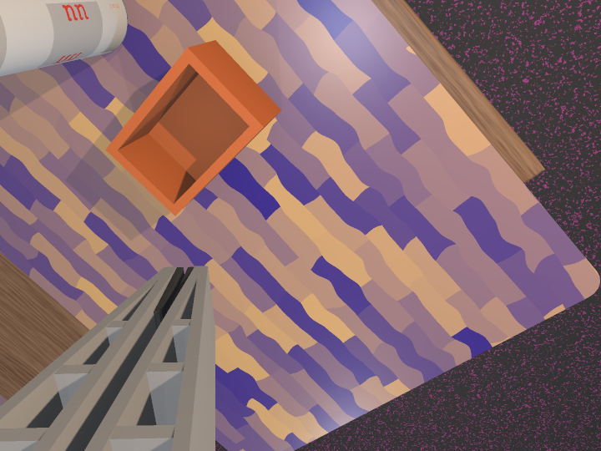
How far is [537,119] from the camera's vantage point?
96.3cm

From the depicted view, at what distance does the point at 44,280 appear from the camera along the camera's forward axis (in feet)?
1.598

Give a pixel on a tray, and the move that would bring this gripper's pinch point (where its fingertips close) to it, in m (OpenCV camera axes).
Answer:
[192, 125], offset (-0.059, -0.094, 0.267)

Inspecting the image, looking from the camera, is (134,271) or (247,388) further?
(247,388)

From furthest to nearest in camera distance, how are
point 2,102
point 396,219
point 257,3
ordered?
point 2,102
point 396,219
point 257,3

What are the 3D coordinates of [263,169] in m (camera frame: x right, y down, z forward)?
(-0.029, -0.044, 0.386)

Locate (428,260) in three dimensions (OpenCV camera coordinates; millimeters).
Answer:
(102, 28, 390)

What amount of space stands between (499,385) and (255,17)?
1.201 m

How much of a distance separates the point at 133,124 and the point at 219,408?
0.318 meters

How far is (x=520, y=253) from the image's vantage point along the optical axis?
37.1cm

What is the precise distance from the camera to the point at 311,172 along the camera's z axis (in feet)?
1.240

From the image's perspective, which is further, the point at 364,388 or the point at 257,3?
the point at 364,388

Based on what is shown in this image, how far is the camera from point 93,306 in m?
0.489

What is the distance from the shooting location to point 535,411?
126.7 centimetres

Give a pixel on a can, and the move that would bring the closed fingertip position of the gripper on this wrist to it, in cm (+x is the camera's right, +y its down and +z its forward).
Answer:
[58,32], offset (-11.6, -12.9, 17.3)

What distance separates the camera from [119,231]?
17.38 inches

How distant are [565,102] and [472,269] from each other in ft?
2.368

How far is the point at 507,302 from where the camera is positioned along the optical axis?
391mm

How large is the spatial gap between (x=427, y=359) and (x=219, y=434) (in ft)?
0.817
